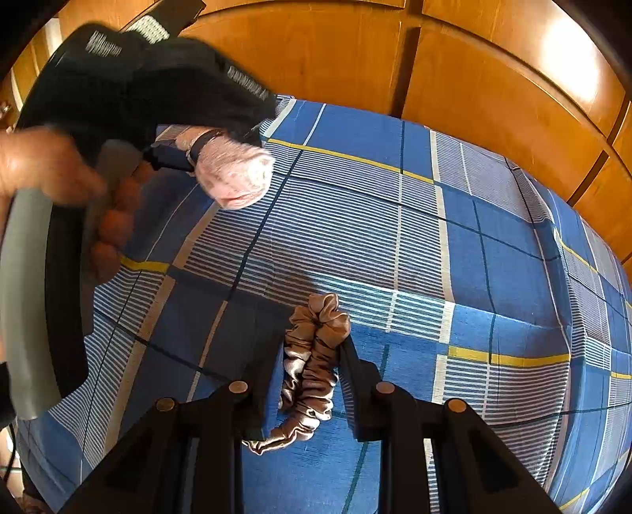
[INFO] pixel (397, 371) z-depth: 0.120m
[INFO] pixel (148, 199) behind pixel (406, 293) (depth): 0.036m
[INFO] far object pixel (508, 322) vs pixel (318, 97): pixel (318, 97)
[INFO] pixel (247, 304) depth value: 0.134m
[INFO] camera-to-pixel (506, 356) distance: 0.121m
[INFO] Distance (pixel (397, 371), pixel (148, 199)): 0.235m
